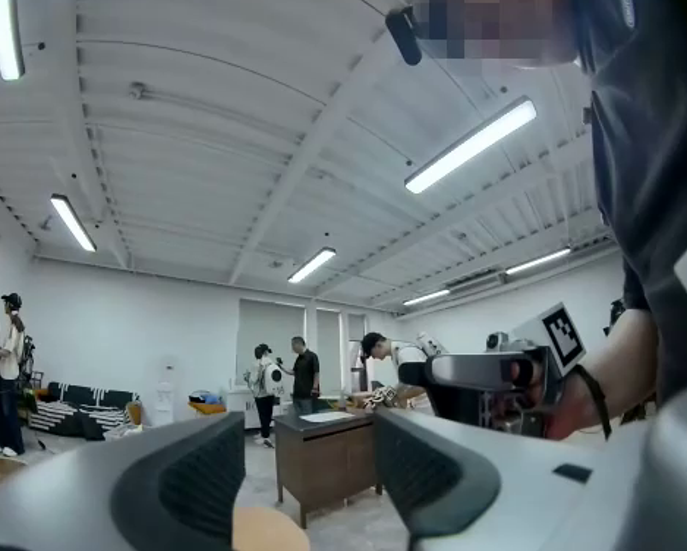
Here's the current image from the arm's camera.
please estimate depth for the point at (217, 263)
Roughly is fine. 3.36 m.
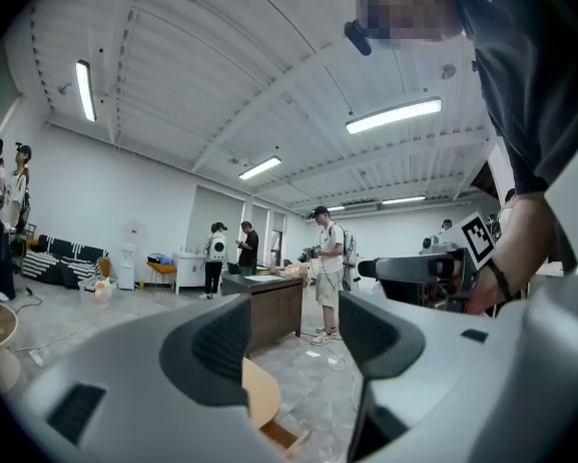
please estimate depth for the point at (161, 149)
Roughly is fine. 2.40 m.
